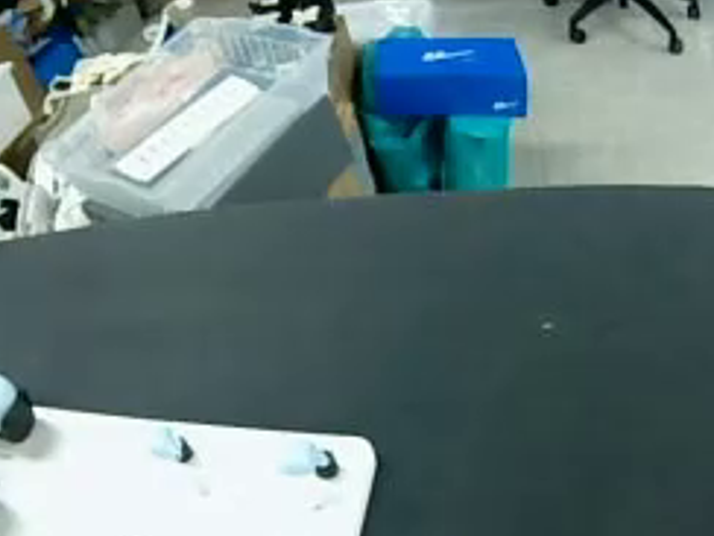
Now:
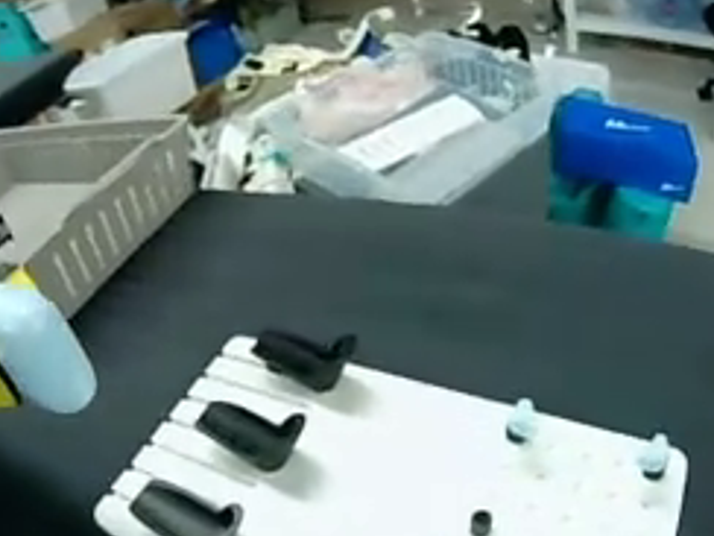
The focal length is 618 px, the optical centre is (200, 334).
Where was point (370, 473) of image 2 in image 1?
[56, 510]
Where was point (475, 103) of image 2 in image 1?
[253, 80]
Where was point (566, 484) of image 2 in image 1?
[231, 497]
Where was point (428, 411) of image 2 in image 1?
[109, 440]
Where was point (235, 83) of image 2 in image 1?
[48, 108]
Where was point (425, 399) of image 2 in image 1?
[107, 429]
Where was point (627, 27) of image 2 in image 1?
out of view
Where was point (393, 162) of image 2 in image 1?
[171, 162]
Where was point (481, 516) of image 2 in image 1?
out of view
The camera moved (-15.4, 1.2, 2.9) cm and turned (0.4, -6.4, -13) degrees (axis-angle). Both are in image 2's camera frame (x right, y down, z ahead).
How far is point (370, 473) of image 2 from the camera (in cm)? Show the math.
In image 1: (56, 510)
Lens distortion: too large to triangulate
Depth by eye ≈ 31.1 cm
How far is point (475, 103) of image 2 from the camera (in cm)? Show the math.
In image 1: (253, 80)
Lens distortion: too large to triangulate
Depth by eye ≈ 80.6 cm
